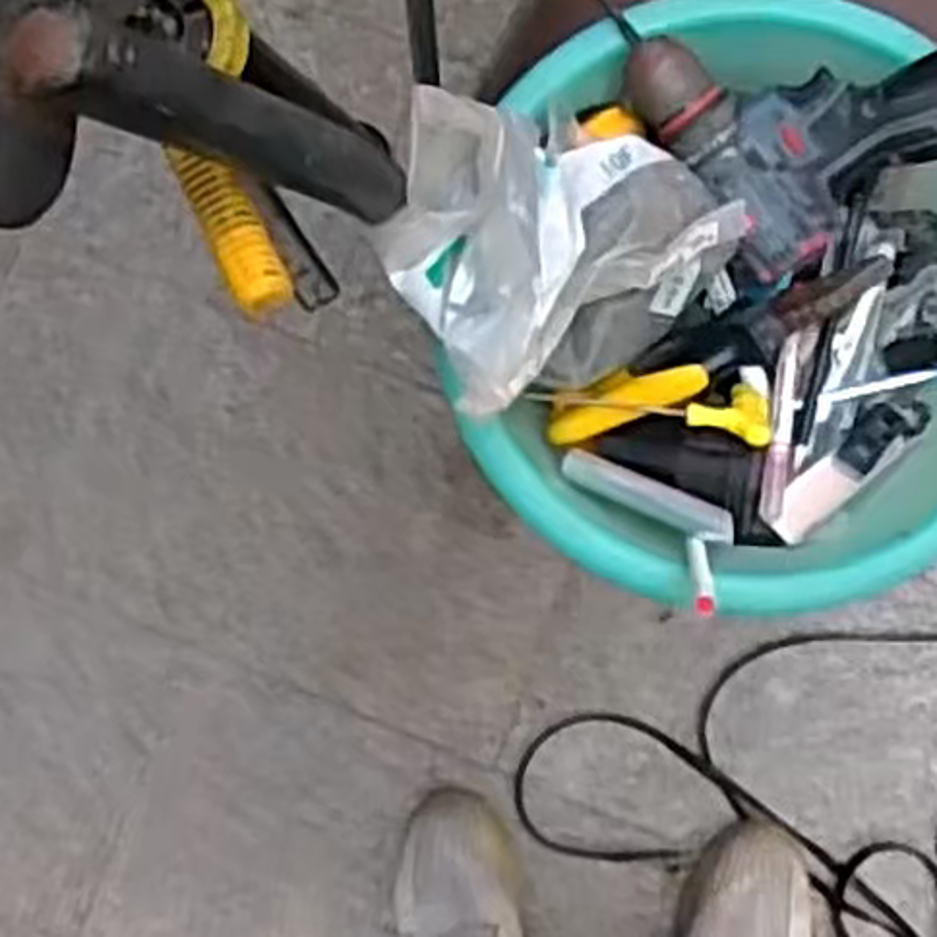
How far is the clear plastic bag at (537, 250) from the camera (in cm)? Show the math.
Opposite edges: (375, 231), (745, 231)
Real size ≈ 18.1 cm
Size in pixels = 745 − 375 = 370 px
Focal length ≈ 1380 px
Distance from the camera = focal length × real size / size in pixels = 1380 × 18.1 / 370 = 67.5 cm
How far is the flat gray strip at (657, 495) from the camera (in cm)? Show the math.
Opposite edges: (561, 459), (734, 535)
Real size ≈ 9.9 cm
Size in pixels = √((734 − 561)² + (535 − 459)²) = 189 px
Distance from the camera = focal length × real size / size in pixels = 1380 × 9.9 / 189 = 72.3 cm
